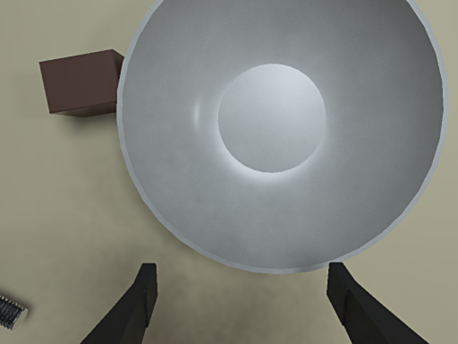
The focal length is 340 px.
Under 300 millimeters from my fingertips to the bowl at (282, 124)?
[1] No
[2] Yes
2
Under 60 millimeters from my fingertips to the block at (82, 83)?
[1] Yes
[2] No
2
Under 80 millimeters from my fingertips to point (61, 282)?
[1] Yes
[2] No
2
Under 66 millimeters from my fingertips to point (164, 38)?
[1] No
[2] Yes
1
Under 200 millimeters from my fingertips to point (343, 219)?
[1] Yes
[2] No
1
